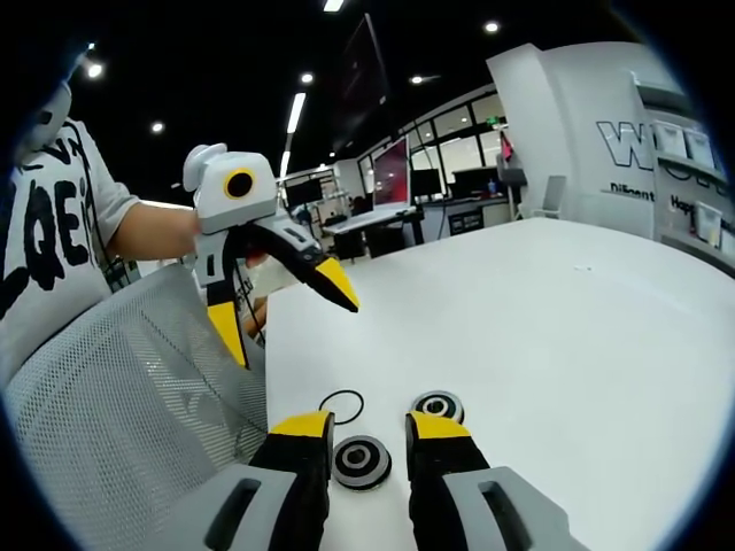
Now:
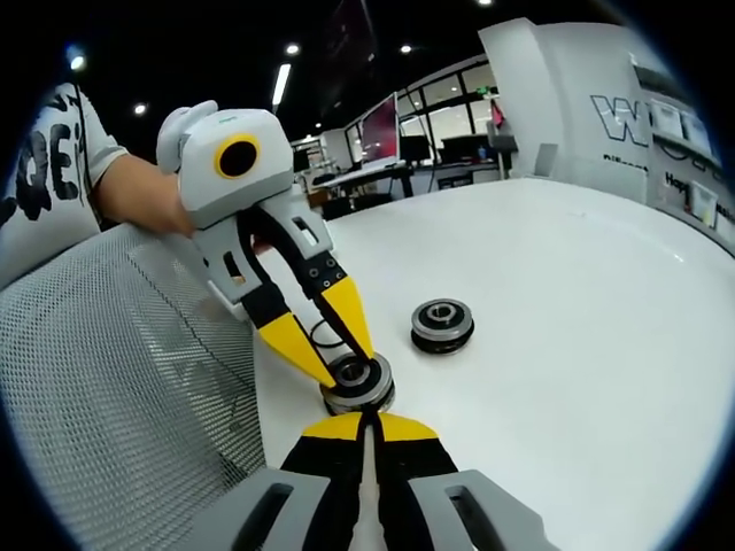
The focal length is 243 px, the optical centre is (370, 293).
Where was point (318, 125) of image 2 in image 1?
[332, 155]
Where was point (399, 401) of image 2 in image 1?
[392, 481]
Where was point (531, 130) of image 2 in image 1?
[539, 162]
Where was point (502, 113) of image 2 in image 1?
[511, 144]
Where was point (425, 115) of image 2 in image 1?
[436, 146]
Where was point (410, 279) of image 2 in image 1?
[413, 356]
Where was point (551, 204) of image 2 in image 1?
[558, 254]
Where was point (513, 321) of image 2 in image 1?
[502, 409]
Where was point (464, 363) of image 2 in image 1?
hidden
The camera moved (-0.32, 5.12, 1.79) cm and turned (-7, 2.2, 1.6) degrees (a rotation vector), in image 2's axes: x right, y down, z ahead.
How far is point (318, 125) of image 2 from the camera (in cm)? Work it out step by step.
In image 1: (332, 155)
Lens distortion: too large to triangulate
Estimated depth ≈ 404.5 cm
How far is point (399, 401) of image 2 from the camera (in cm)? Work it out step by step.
In image 1: (392, 481)
Lens distortion: too large to triangulate
Estimated depth ≈ 12.8 cm
